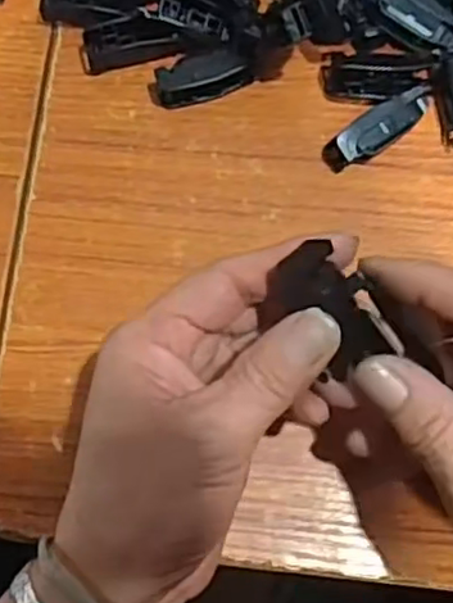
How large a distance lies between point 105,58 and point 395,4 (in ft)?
0.439

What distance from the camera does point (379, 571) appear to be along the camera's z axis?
31.4 centimetres

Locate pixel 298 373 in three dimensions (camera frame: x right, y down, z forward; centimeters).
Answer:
(2.4, 2.4, 26.0)

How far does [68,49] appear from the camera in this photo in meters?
0.378

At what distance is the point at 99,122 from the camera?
0.369m

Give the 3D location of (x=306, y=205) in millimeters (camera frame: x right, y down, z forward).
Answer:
(36, -44, 360)

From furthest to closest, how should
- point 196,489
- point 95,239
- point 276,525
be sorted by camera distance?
point 95,239 > point 276,525 > point 196,489

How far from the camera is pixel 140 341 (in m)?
0.269

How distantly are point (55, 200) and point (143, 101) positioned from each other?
0.064 m

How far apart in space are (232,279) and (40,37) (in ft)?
0.606

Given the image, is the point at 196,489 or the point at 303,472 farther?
the point at 303,472

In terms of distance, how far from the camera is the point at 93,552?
248 millimetres

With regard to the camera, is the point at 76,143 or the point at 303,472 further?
the point at 76,143

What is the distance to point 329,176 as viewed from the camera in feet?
1.197

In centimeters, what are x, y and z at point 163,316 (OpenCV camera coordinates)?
(-2.2, 0.5, 27.2)

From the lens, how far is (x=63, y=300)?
343 millimetres

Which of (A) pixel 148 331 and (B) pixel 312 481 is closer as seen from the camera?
(A) pixel 148 331

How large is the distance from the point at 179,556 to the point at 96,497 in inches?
1.27

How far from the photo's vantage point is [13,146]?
365mm

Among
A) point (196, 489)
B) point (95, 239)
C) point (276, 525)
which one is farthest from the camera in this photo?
point (95, 239)

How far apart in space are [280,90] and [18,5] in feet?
0.451

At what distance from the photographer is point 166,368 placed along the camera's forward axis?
0.878 feet

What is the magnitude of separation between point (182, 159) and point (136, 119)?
0.101 ft
